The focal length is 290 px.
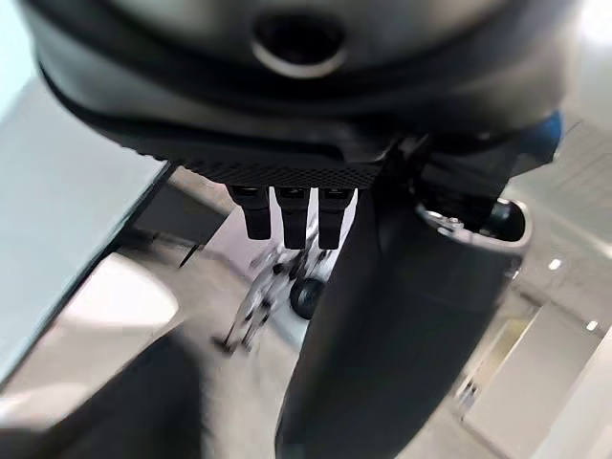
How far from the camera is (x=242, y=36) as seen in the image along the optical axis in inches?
1.61

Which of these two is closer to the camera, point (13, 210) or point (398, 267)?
point (398, 267)

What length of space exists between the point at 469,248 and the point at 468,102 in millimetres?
29

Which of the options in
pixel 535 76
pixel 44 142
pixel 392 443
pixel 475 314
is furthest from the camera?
pixel 44 142

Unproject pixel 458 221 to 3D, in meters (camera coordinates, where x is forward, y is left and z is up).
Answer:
(0.070, -0.034, 0.005)

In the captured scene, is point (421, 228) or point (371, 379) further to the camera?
point (371, 379)

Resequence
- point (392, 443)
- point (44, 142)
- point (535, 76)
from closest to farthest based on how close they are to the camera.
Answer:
point (535, 76) < point (392, 443) < point (44, 142)

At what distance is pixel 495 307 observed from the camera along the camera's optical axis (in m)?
0.07

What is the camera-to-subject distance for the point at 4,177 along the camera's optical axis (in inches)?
5.61

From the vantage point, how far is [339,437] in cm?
10.0

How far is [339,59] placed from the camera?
44 mm

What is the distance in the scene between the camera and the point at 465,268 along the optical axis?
6.3cm

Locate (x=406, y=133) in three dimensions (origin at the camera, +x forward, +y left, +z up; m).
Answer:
(0.054, -0.016, 0.020)

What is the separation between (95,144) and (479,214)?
20.3cm

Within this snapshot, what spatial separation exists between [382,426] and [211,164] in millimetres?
93

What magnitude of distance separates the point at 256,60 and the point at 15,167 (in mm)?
176

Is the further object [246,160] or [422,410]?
[422,410]

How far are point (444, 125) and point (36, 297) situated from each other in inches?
10.32

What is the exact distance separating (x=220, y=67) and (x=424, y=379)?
3.38 inches

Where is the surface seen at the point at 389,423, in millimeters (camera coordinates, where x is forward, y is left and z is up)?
(91, -22, -57)

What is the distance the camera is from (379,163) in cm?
6.4

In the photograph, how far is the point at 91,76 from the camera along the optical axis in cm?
4.7

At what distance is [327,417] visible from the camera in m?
0.10
